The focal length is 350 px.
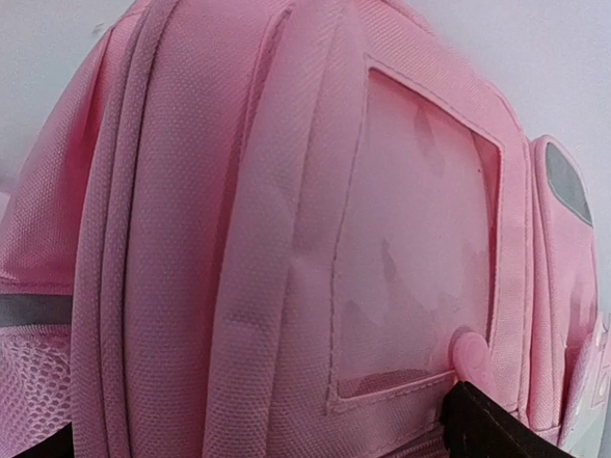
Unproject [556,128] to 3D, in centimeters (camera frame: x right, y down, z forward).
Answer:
(29.6, -11.8, 33.3)

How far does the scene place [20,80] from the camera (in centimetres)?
16.0

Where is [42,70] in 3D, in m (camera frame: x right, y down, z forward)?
(-0.171, -0.104, 0.169)

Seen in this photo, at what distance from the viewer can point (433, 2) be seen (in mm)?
284

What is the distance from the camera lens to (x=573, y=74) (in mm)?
275

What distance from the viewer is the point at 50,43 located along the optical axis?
0.175m

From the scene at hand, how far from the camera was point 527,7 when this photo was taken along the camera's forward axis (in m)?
0.248

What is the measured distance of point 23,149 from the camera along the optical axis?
15.6 cm

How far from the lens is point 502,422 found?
0.221ft

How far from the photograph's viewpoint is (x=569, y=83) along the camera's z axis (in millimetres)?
285

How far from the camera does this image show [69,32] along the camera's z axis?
183 millimetres

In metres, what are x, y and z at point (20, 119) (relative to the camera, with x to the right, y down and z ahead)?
(-0.172, -0.066, 0.158)
